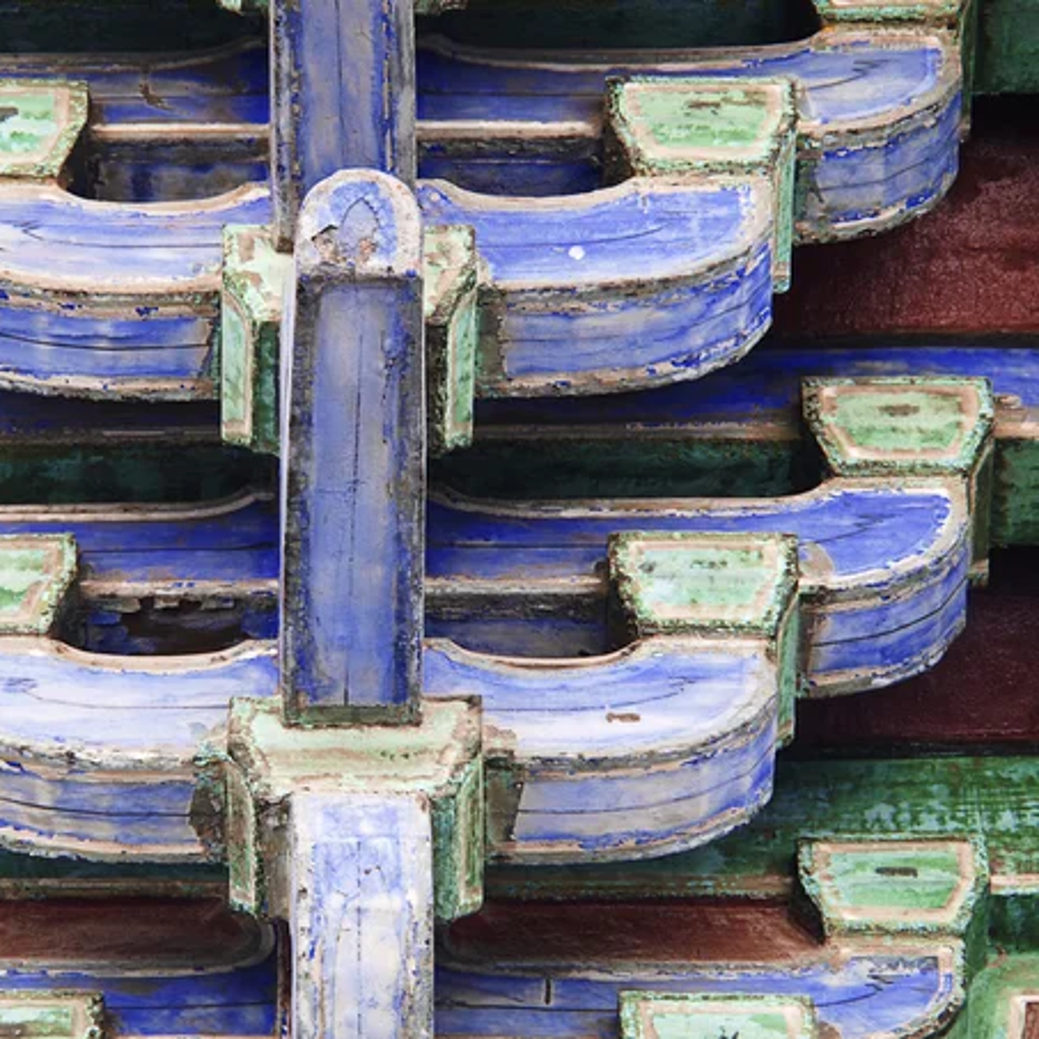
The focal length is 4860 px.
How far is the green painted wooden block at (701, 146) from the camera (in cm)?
694.5
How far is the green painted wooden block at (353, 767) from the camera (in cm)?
629.3
